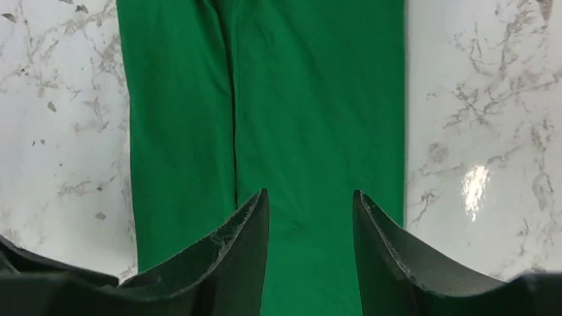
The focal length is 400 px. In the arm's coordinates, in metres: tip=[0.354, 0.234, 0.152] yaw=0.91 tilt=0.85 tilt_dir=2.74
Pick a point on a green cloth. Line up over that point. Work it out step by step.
Green cloth: at (260, 6)
Where the gripper would land: (364, 166)
Offset right in the picture ≈ -0.070 m
Offset up in the picture ≈ 0.109 m
Picture right, in the arm's axes = (cos(yaw), sin(yaw)) = (cos(0.91), sin(0.91)) = (0.614, 0.790)
Picture up, in the arm's axes = (-sin(yaw), cos(yaw)) = (-0.790, 0.614)
Move = offset right × picture right + offset up × picture up = -0.070 × (0.614, 0.790) + 0.109 × (-0.790, 0.614) = (-0.129, 0.012) m
Target = tip + move = (0.354, 0.234) + (-0.129, 0.012) = (0.225, 0.246) m
Distance to move = √((-0.129)² + 0.012²) = 0.130 m
Lined up before the move (within 0.02 m)? 0.130 ≥ 0.02, so no
